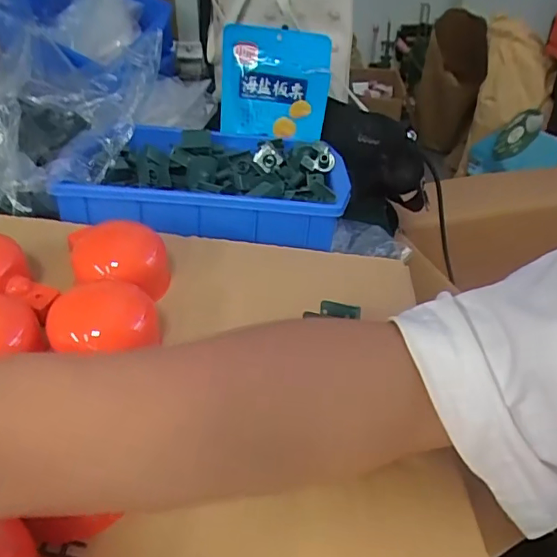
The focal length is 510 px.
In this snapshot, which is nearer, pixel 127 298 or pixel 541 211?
pixel 127 298

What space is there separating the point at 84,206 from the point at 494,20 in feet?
6.69

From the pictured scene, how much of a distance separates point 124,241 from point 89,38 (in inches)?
24.04

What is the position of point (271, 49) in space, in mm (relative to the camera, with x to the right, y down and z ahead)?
(-7, -230, 516)

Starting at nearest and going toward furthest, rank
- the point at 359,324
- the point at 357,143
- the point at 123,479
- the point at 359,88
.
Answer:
the point at 123,479
the point at 359,324
the point at 357,143
the point at 359,88

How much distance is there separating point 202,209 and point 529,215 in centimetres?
57.1

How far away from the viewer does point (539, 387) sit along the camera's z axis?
7.73 inches

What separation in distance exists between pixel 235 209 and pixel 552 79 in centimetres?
198.6

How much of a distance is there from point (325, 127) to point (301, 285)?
256 mm

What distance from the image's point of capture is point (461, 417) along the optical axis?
206 millimetres

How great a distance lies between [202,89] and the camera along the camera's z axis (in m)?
0.65

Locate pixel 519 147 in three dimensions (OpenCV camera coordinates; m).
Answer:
(0.834, -0.454, 1.778)

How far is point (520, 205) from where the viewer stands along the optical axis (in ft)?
2.51

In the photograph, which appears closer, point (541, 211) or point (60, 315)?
point (60, 315)

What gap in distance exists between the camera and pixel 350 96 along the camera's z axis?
2.376ft

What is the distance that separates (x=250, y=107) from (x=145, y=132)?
0.11 m

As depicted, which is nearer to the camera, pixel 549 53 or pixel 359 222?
pixel 359 222

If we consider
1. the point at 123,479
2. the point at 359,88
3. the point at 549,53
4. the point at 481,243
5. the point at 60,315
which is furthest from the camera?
the point at 359,88

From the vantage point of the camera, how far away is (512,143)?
5.874 feet

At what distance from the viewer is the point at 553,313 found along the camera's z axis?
0.635 feet

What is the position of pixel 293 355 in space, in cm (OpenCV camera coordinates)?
(0.6, 3.0, 20.0)

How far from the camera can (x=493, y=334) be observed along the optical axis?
0.20m

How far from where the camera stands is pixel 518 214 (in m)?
0.77
